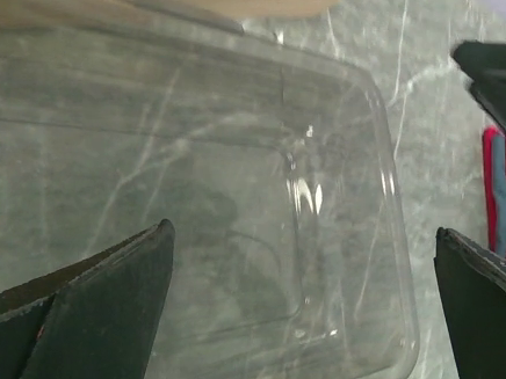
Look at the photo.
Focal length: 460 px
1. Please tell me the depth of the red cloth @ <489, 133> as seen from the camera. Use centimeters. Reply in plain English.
Roughly 77.0 centimeters from the viewpoint.
